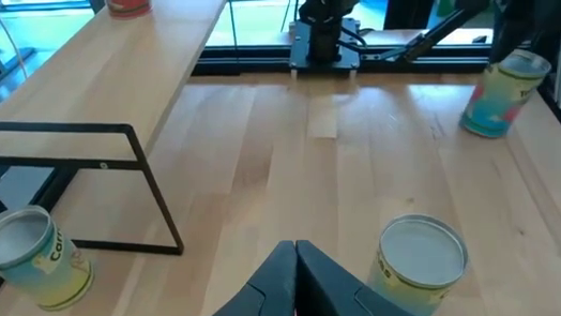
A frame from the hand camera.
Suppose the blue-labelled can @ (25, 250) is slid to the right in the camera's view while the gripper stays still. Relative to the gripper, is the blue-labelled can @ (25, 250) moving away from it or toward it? toward it
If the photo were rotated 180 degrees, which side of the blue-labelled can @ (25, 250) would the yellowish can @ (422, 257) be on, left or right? left
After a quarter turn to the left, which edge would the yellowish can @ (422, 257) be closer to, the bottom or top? top
